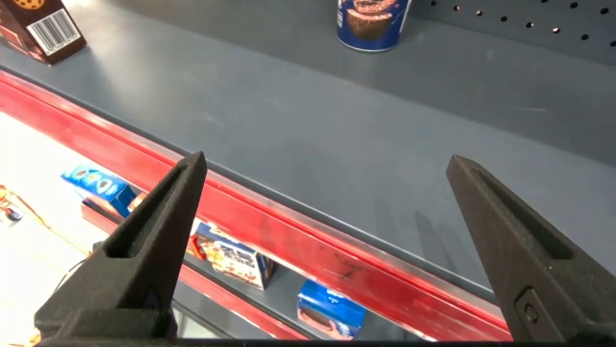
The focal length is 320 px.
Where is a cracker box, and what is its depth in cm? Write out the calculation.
Location: (328, 311)
Endpoints: (298, 297), (359, 327)
Apparent size = √((359 - 298)² + (327 - 297)²) = 68 px
Physical size ≈ 9.4 cm
Depth = focal length × physical size / apparent size = 320 × 9.4 / 68 = 44.2 cm
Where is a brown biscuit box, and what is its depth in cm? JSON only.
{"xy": [39, 32], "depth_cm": 28.1}
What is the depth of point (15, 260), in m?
1.181
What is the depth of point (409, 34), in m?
0.356
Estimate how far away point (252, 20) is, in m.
0.365
